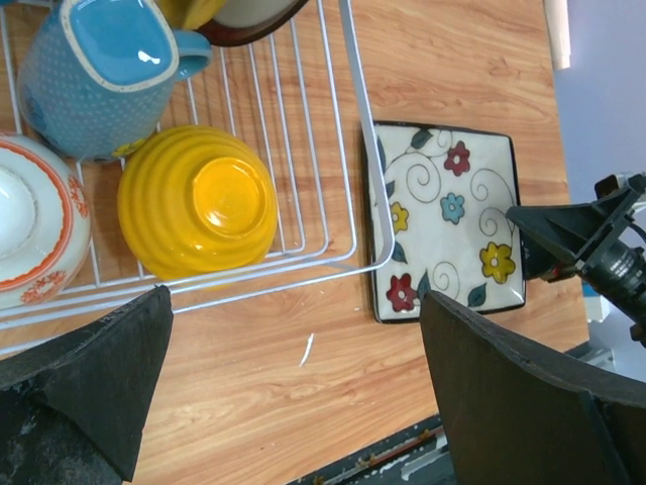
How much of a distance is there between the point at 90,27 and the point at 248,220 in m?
0.15

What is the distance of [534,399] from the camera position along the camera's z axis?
8.1 cm

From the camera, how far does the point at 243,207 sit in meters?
0.30

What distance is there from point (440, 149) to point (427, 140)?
2.1cm

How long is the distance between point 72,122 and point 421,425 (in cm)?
44.8

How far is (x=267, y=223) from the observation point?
32.3cm

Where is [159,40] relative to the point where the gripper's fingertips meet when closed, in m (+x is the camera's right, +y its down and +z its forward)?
(-0.072, -0.119, 0.064)

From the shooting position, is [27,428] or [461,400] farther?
[461,400]

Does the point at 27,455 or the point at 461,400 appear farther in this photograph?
the point at 461,400

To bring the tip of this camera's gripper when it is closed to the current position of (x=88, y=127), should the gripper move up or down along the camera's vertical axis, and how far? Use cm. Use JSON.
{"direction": "up", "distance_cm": 8.1}

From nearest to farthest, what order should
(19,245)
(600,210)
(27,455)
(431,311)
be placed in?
1. (27,455)
2. (431,311)
3. (19,245)
4. (600,210)

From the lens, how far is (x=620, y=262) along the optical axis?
0.46m

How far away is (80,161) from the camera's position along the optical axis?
0.28 meters

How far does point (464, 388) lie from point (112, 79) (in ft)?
0.64

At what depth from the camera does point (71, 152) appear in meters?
0.26

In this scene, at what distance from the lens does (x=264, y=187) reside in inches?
12.28

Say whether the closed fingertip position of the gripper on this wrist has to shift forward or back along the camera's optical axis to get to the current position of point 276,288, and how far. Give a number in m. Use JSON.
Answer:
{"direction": "forward", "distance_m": 0.157}

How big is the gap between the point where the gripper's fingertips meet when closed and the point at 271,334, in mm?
247

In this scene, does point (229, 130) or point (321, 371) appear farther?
point (321, 371)

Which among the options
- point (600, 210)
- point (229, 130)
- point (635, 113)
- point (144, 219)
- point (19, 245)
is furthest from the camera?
point (635, 113)

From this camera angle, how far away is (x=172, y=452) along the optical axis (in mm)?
325

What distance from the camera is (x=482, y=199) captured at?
534mm

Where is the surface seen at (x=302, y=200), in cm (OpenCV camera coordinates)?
(-2.0, -4.0, 41.8)

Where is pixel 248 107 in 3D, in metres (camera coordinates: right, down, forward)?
(-0.068, -0.122, 0.392)

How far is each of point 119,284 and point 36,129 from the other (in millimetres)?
117

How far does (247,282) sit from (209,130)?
5.17 inches

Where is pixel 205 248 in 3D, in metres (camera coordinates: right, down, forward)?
(-0.079, 0.004, 0.289)
